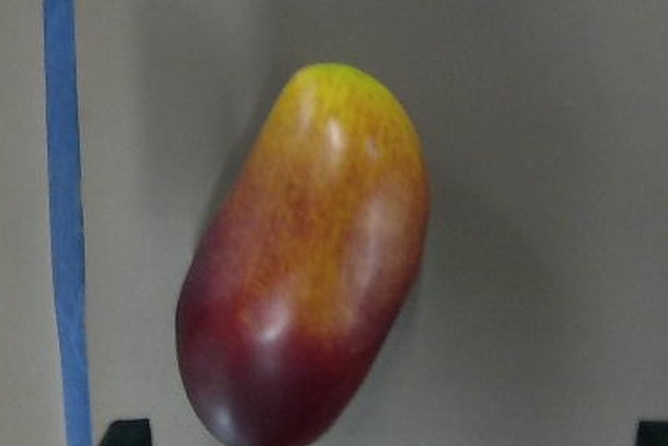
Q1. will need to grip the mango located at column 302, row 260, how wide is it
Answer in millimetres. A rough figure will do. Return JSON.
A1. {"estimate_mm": 66}

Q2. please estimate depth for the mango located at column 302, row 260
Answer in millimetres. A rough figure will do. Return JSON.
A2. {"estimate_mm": 231}

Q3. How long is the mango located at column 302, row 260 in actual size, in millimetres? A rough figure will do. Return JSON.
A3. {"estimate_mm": 120}

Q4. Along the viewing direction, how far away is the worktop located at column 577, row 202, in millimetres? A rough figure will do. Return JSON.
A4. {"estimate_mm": 274}

